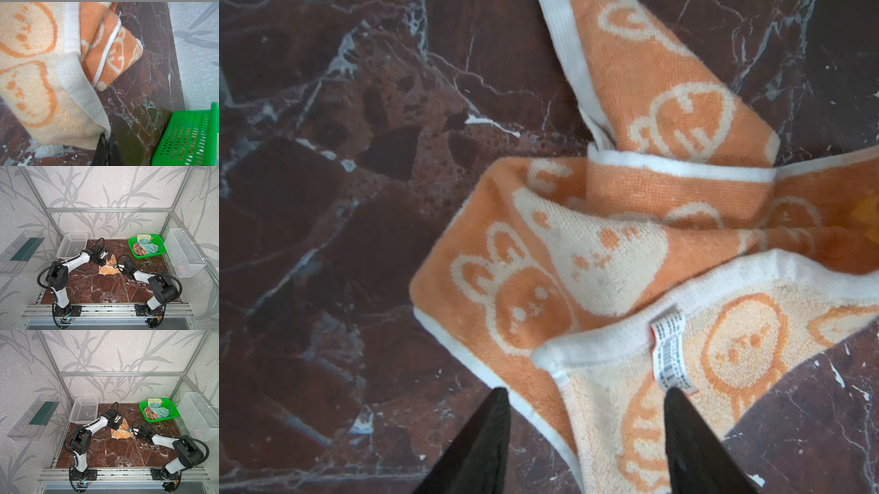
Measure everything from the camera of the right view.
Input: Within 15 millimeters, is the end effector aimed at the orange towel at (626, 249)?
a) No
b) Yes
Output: a) No
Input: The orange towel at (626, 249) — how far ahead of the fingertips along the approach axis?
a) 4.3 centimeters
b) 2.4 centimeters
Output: a) 4.3 centimeters
